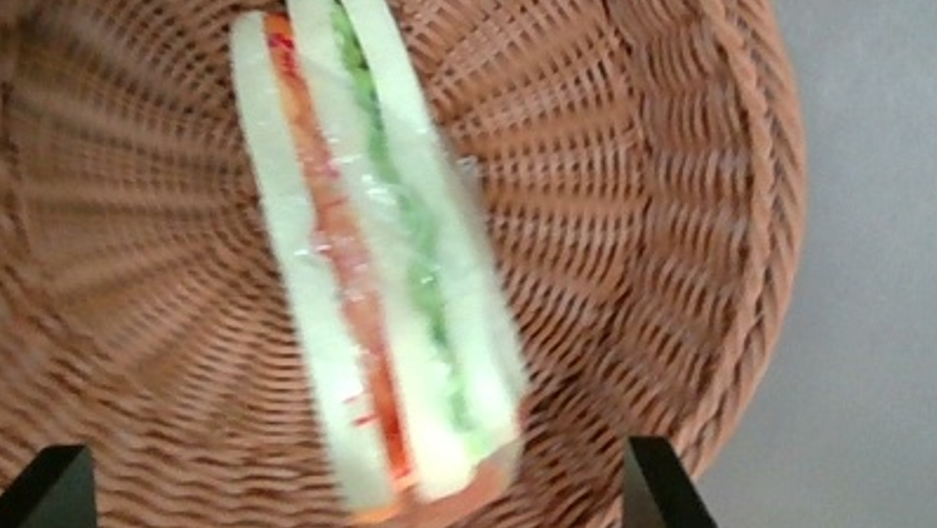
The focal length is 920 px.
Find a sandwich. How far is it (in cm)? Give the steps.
Position in the image: (401, 314)
Endpoints: (287, 286), (487, 233)
Size in pixels = √((487 - 287)² + (286 - 233)²) = 207 px
True size ≈ 5.5 cm
Depth = focal length · true size / size in pixels = 920 · 5.5 / 207 = 24.4 cm
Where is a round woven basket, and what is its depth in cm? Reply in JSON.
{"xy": [50, 272], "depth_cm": 31.9}
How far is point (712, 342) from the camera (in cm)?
28.2
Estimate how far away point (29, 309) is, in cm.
31.7
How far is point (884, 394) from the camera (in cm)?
33.7
